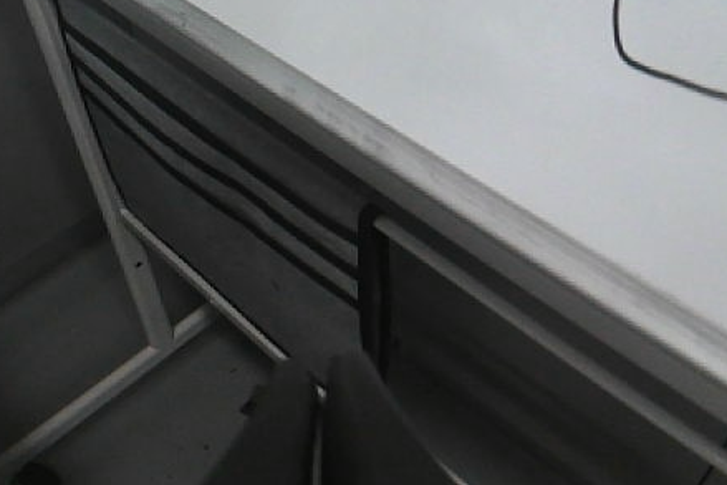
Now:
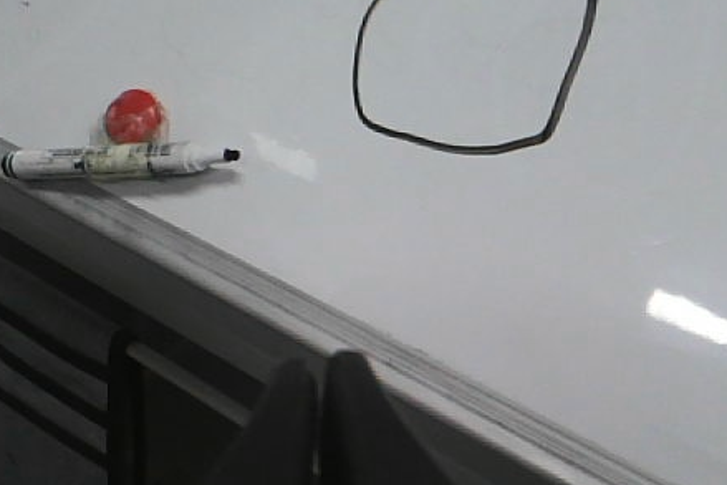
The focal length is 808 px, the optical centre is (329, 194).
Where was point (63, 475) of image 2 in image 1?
[321, 307]
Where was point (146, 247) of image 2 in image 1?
[398, 165]
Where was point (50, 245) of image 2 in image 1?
[305, 137]
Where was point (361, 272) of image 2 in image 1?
[613, 213]
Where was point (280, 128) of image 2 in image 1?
[531, 57]
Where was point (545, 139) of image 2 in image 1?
out of view
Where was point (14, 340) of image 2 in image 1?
[274, 199]
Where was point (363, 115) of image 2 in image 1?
[622, 50]
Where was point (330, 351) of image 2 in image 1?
[578, 286]
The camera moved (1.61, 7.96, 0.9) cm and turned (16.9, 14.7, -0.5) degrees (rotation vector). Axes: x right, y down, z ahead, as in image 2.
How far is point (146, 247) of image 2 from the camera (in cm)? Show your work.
Match in image 1: (398, 165)
Lens distortion: small
Corrected for the turn = (398, 165) rotated by (-16.9, -14.7, 0.5) degrees = (186, 410)
Shift in y = 410 - 247 = 163 px
Pixels from centre = 410 - 194 = 216 px
Depth = (focal length * move down - pixels from centre * move ahead) / shift = (808 * 7.96 - 216 * 0.9) / 163 = (6431.68 - 194.4) / 163 = 6237.28 / 163 = 38.3 cm
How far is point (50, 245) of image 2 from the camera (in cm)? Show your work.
Match in image 1: (305, 137)
Lens distortion: small
Corrected for the turn = (305, 137) rotated by (-16.9, -14.7, 0.5) degrees = (86, 381)
Shift in y = 381 - 245 = 136 px
Pixels from centre = 381 - 194 = 187 px
Depth = (focal length * move down - pixels from centre * move ahead) / shift = (808 * 7.96 - 187 * 0.9) / 136 = (6431.68 - 168.3) / 136 = 6263.38 / 136 = 46.1 cm
